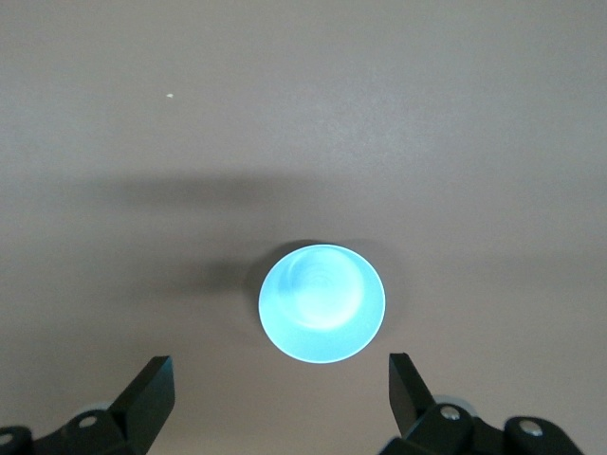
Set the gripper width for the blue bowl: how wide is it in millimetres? 125 millimetres.
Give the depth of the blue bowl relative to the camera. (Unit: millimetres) 390 millimetres.
